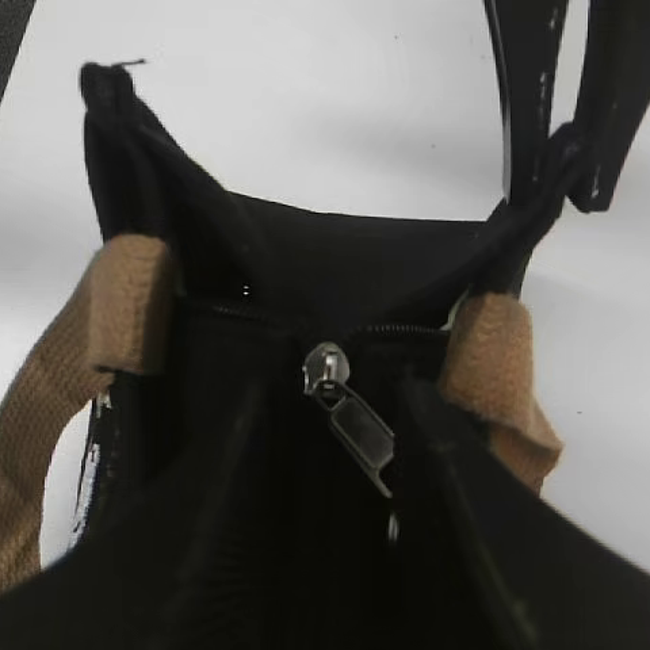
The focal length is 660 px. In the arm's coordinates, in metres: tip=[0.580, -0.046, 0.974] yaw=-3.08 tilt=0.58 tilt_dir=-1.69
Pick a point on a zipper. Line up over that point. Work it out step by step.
Zipper: pixel (354, 406)
Spot straight below the gripper: (335, 439)
Error right in the image: about 0.003 m
Error up in the image: about 0.006 m
Image right, in the arm's axes = (cos(yaw), sin(yaw)) = (cos(-3.08), sin(-3.08)) = (-0.998, -0.062)
Image up, in the arm's axes = (-sin(yaw), cos(yaw)) = (0.062, -0.998)
Move = error right * image right + error up * image up = 0.003 * (-0.998, -0.062) + 0.006 * (0.062, -0.998) = (-0.003, -0.006) m
New position = tip + move = (0.580, -0.046) + (-0.003, -0.006) = (0.577, -0.052) m
Length of the move = sqrt((-0.003)^2 + (-0.006)^2) = 0.007 m
Lined up already (within 0.02 m)? 0.007 < 0.02, so yes
